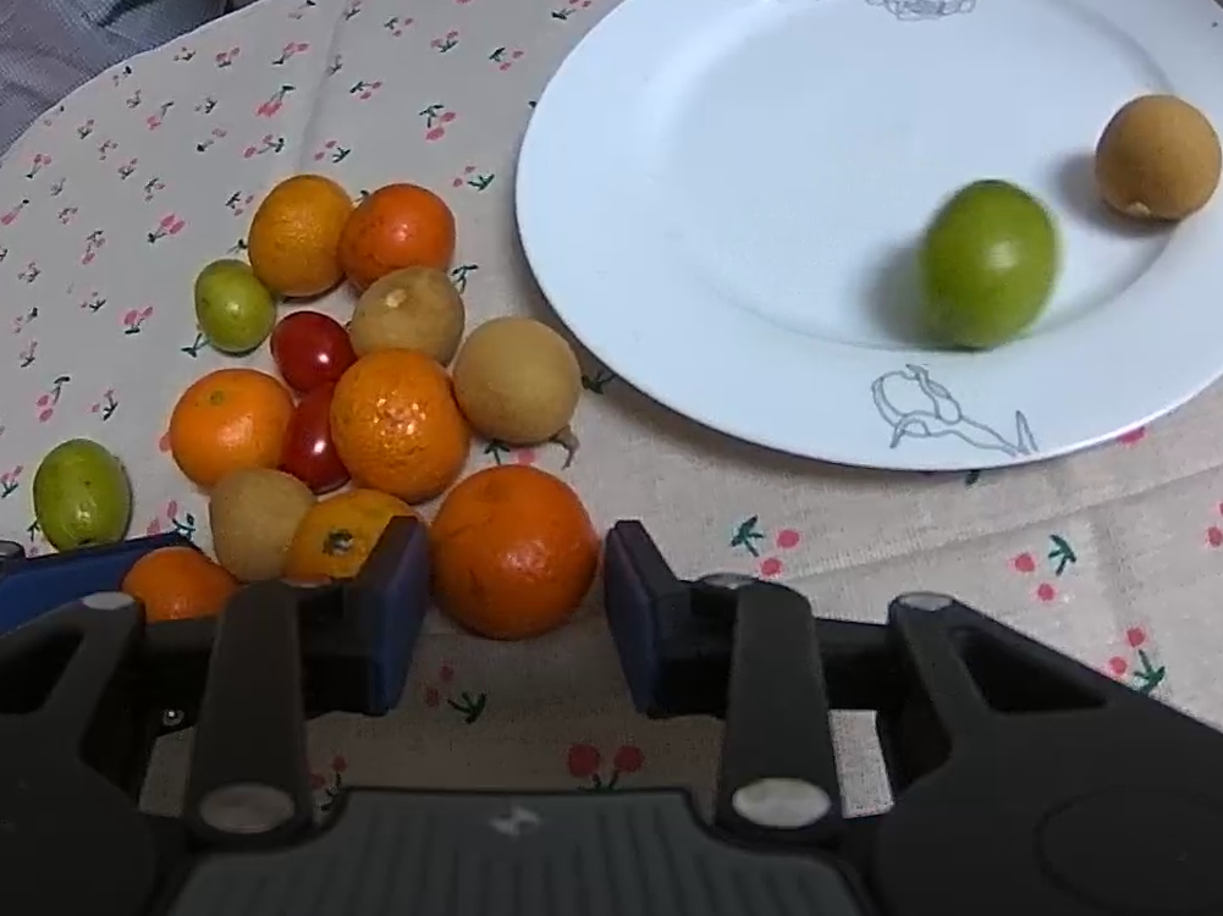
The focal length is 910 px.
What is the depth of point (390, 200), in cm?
23.9
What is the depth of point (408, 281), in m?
0.218
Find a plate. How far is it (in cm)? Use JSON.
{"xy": [769, 142], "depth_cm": 23.0}
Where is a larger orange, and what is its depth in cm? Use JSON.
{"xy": [513, 548], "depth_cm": 16.1}
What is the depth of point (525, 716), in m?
0.162
